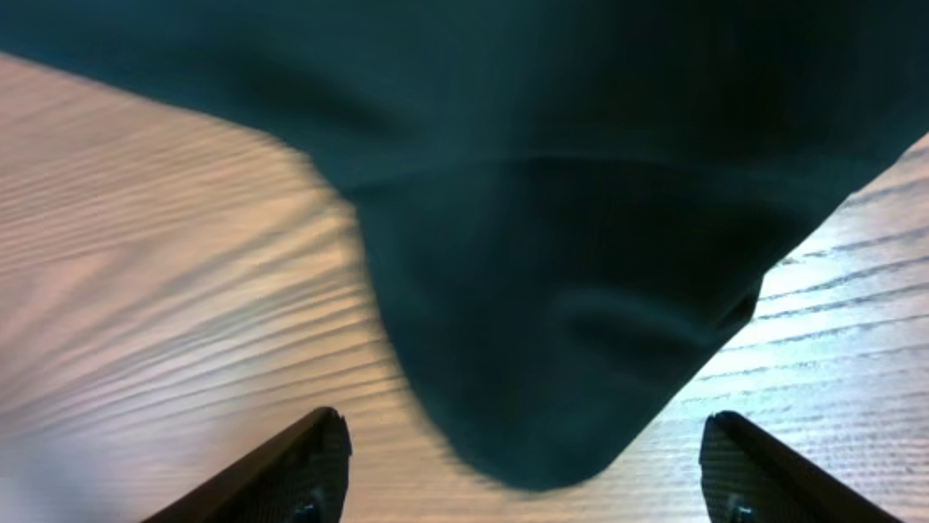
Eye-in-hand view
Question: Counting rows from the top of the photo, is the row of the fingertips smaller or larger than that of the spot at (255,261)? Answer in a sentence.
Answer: The row number is larger for the fingertips.

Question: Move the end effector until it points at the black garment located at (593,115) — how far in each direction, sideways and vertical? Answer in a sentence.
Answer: In its own frame, the gripper should go toward the black garment by 1.8cm to the right and 4.1cm up.

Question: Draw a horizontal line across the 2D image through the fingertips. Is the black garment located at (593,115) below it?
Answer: No.

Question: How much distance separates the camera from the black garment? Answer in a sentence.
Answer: Looking through the camera, the black garment is about 14.6cm away.

